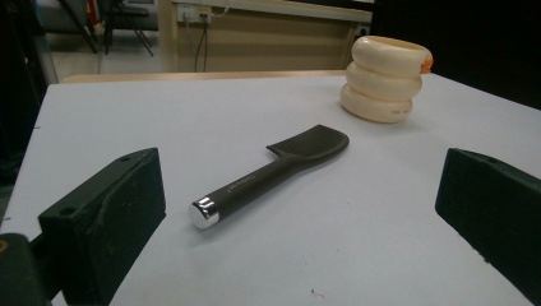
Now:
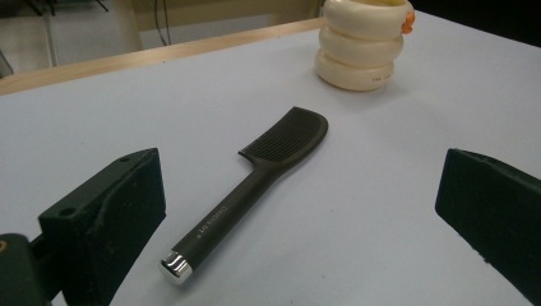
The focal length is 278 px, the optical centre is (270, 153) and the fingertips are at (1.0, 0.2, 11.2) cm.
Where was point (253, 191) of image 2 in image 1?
[279, 172]
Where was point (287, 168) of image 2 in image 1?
[309, 165]
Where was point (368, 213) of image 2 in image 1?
[381, 210]
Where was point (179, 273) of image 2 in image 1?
[208, 215]
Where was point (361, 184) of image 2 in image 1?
[377, 188]
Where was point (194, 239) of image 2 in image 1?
[225, 192]
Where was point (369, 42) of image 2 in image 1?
[391, 78]
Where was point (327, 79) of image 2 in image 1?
[350, 110]
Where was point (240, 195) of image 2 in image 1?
[267, 171]
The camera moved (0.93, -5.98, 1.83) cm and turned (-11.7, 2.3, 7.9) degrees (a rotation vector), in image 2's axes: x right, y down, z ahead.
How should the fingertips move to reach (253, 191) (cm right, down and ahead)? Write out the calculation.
Match in image 1: (279, 172)
Lens distortion: small
Corrected for the turn = (279, 172) rotated by (11.7, -2.3, -7.9) degrees = (266, 114)
Parallax in y = 114 - 191 = -77 px
Pixels from centre = 114 - 153 = -39 px
Depth = (focal length * move down - pixels from centre * move ahead) / parallax = (278 * (-5.98) - (-39) * 1.83) / (-77) = (-1662.44 - (-71.37)) / (-77) = -1591.07 / (-77) = 20.7 cm
Right of the camera = (x - centre x) * depth / focal length = (253 - 270) * 20.7 / 278 = -1.3 cm
Down from the camera = (y - centre y) * depth / focal length = (191 - 153) * 20.7 / 278 = 2.8 cm
Offset = (right, down, depth) - fingertips = (-1.3, 2.8, 20.7) - (1.0, 0.2, 11.2) = (-2.3, 2.6, 9.5) cm
Between the fingers? no
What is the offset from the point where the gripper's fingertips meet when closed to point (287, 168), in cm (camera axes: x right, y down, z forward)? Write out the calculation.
Match in image 1: (309, 165)
Lens distortion: small
Corrected for the turn = (309, 165) rotated by (11.7, -2.3, -7.9) degrees = (295, 103)
Parallax in y = 103 - 168 = -65 px
Pixels from centre = 103 - 153 = -50 px
Depth = (focal length * move down - pixels from centre * move ahead) / parallax = (278 * (-5.98) - (-50) * 1.83) / (-65) = (-1662.44 - (-91.5)) / (-65) = -1570.94 / (-65) = 24.2 cm
Right of the camera = (x - centre x) * depth / focal length = (287 - 270) * 24.2 / 278 = 1.5 cm
Down from the camera = (y - centre y) * depth / focal length = (168 - 153) * 24.2 / 278 = 1.3 cm
Offset = (right, down, depth) - fingertips = (1.5, 1.3, 24.2) - (1.0, 0.2, 11.2) = (0.5, 1.1, 13.0) cm
Between the fingers? no
